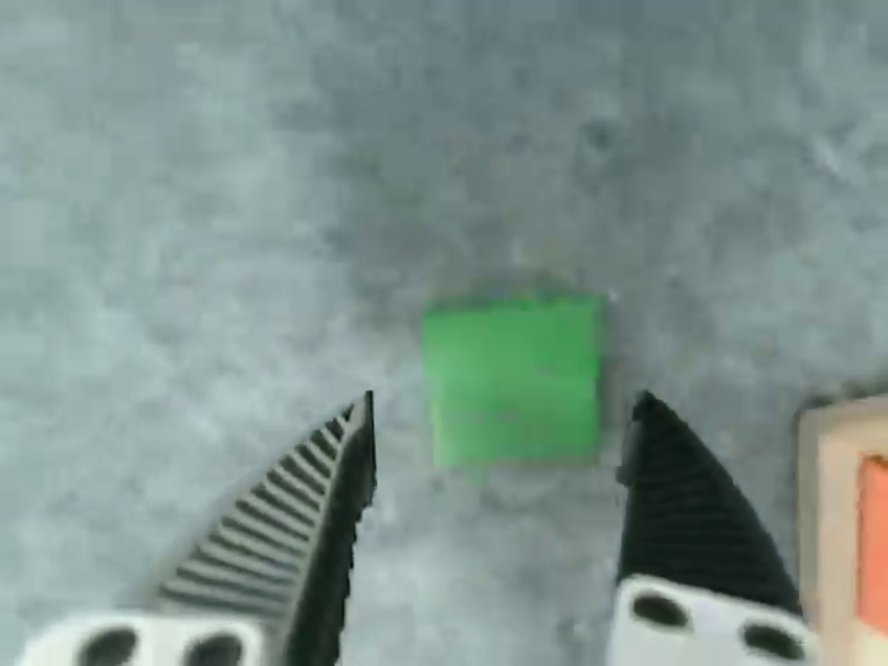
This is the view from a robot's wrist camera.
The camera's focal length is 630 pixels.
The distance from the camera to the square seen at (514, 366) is 144 mm.
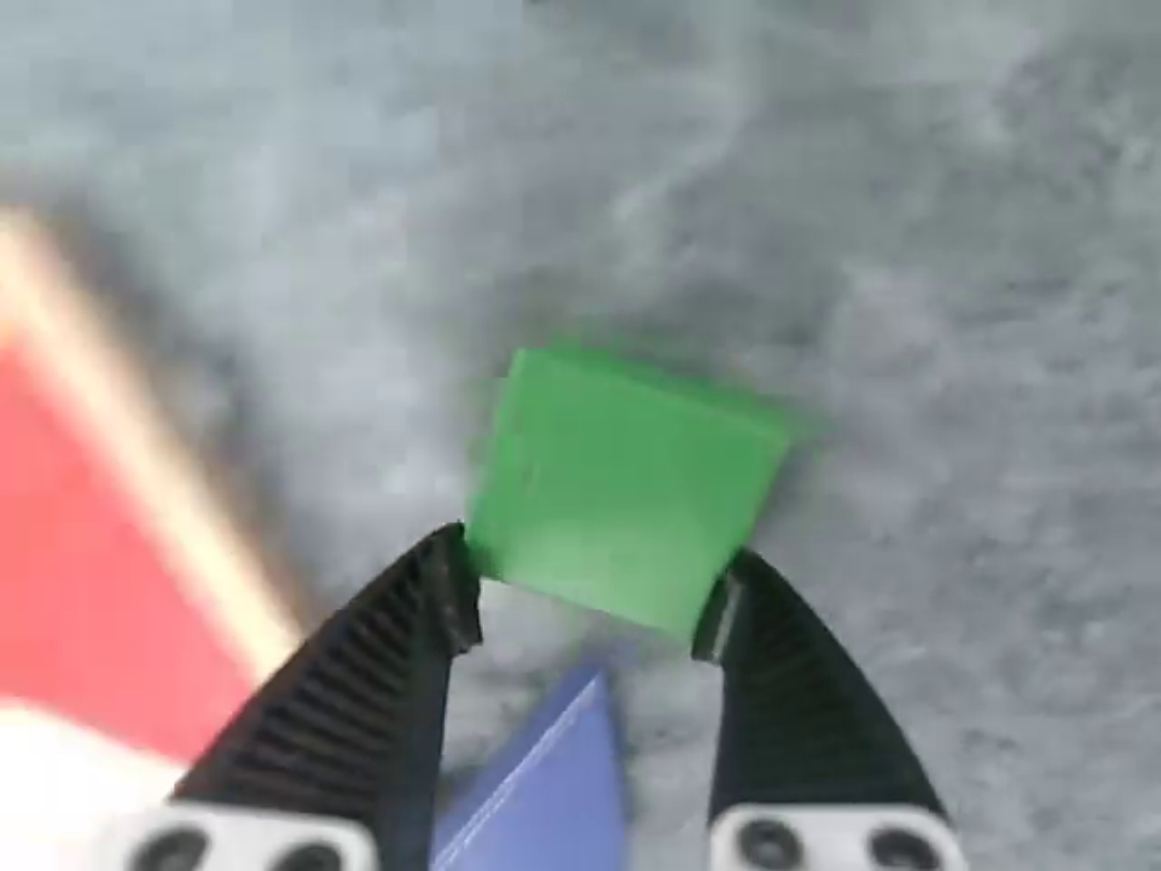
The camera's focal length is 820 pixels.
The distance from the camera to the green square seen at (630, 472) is 107 mm.
